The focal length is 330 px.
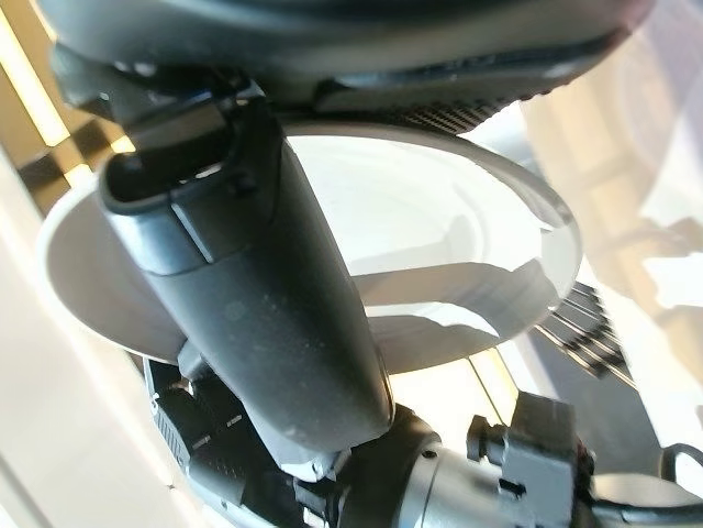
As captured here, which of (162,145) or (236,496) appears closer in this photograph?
(162,145)

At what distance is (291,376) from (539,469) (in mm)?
102

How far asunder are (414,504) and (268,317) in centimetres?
10.2

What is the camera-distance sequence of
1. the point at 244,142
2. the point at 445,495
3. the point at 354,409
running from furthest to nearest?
the point at 445,495 → the point at 354,409 → the point at 244,142

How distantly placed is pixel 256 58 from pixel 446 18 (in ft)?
0.083

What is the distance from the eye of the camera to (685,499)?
11.3 cm

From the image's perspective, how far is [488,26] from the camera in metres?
0.044

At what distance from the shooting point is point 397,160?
9.9 centimetres

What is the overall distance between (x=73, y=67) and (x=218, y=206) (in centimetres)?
2.6

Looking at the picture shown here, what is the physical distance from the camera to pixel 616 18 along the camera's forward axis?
0.046 meters

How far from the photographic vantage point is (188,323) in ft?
0.198

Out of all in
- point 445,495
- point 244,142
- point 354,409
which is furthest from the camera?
point 445,495

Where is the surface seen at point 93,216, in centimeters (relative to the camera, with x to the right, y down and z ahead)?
(-7.1, -1.6, 9.3)

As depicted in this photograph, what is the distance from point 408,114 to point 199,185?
4.0cm

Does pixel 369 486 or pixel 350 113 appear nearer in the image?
pixel 350 113

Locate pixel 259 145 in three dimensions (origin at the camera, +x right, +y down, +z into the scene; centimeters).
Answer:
(-1.4, -1.9, 5.0)

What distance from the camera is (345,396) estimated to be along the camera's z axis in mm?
81

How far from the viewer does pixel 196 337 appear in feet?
0.206

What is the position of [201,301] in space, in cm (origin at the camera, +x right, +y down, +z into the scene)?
(-2.5, 0.5, 5.6)

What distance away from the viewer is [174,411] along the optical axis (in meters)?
0.164

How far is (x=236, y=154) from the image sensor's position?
0.048 meters

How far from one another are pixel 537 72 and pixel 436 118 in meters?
0.018

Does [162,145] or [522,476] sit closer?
[162,145]
